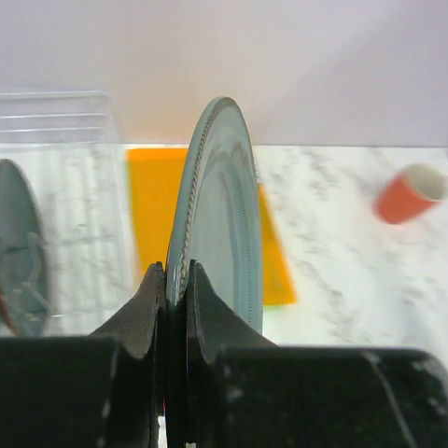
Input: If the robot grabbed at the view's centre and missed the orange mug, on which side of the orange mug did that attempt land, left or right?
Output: left
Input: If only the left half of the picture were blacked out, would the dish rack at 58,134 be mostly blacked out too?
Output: yes
